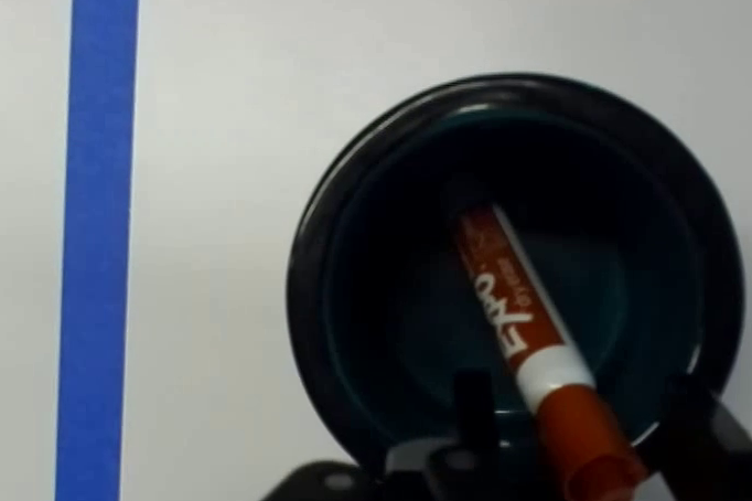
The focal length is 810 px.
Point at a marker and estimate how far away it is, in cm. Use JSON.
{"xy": [600, 468], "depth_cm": 16.6}
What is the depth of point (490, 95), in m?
0.178
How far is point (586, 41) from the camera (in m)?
0.262
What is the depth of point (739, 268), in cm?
17.9
